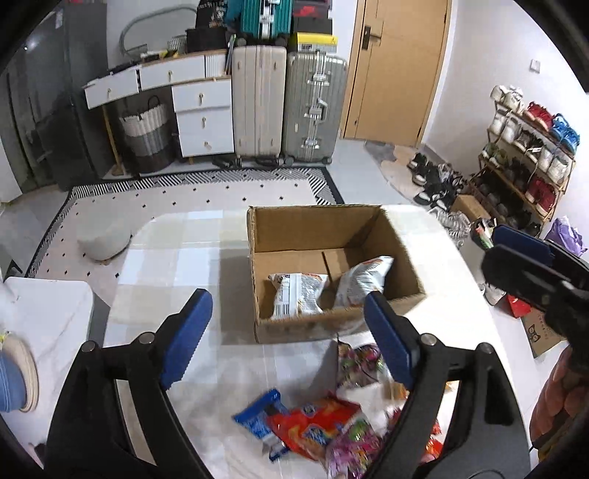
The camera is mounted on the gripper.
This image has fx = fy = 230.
1. Who is nearer to the camera, the spot at (471,330) or the spot at (422,91)? Answer in JSON.
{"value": "spot at (471,330)"}
2. Estimate the distance between the camera and the spot at (236,156). (in inches) Answer in JSON.
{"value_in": 58.7}
3. which is nearer, the spot at (243,311) or the spot at (243,97)
Answer in JSON.
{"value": "spot at (243,311)"}
4. Would the spot at (219,80) be farther from the viewpoint than the spot at (252,330)? Answer in JSON.
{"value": true}
5. distance from the spot at (252,330) to the spot at (243,97) in inches? Answer in JSON.
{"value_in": 51.6}
